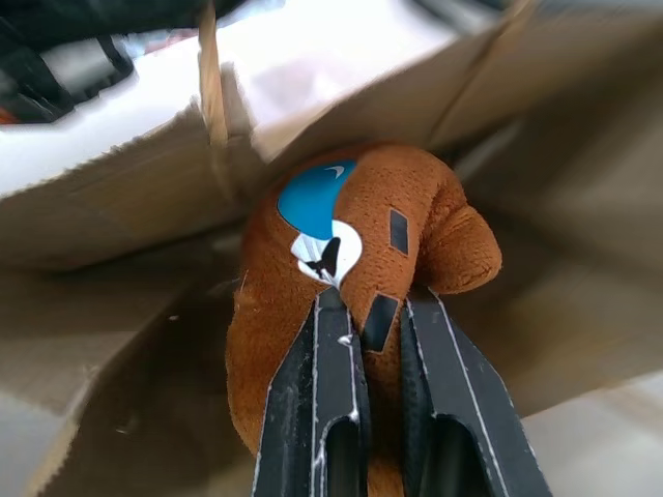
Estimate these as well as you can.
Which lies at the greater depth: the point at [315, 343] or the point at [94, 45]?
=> The point at [94, 45]
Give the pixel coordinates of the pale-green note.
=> This image doesn't seem to have a pale-green note in it.
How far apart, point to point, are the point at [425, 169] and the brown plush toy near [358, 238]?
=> Approximately 2.8 centimeters
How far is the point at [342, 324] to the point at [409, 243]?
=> Approximately 2.3 centimeters
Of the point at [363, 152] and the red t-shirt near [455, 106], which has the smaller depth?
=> I can't find the red t-shirt in this picture.
